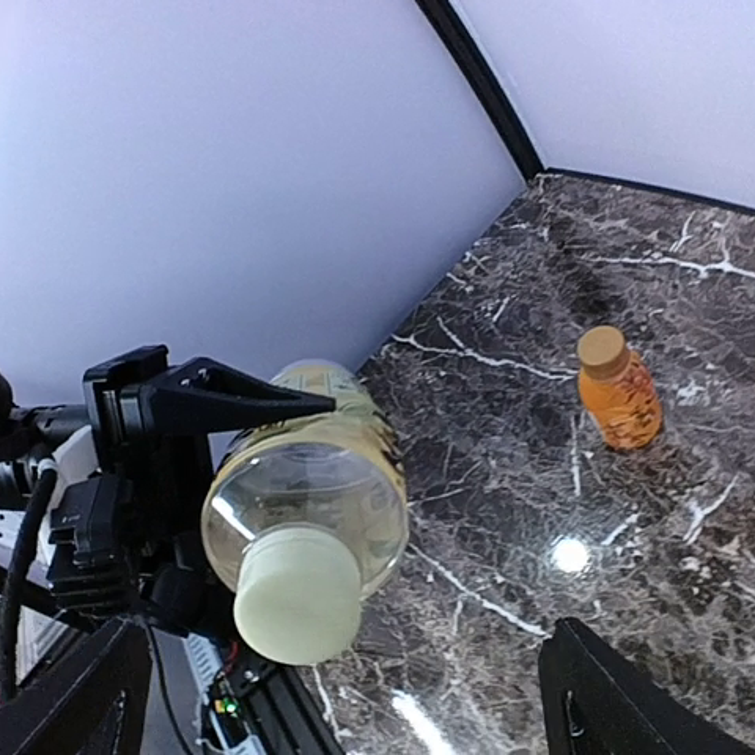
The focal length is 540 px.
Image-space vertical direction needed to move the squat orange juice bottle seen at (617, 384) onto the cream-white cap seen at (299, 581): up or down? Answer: down
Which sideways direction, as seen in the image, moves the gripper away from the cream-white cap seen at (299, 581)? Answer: right
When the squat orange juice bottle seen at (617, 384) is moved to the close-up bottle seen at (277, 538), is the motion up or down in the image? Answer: down
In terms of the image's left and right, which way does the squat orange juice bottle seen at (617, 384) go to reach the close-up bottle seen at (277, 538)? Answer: left
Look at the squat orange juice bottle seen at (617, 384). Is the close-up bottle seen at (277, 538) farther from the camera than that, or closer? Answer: closer
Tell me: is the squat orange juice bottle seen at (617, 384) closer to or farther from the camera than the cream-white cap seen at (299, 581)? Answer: farther
